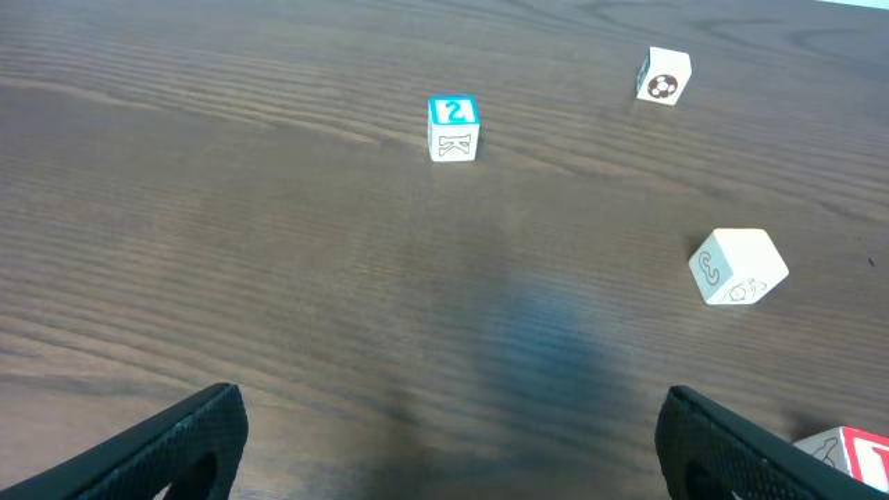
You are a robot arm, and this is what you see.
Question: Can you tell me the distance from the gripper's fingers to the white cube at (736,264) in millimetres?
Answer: 199 mm

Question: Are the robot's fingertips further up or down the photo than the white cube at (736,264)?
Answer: down

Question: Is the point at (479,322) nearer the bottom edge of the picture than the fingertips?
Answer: no

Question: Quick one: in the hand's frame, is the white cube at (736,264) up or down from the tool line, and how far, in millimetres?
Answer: down: 34 mm

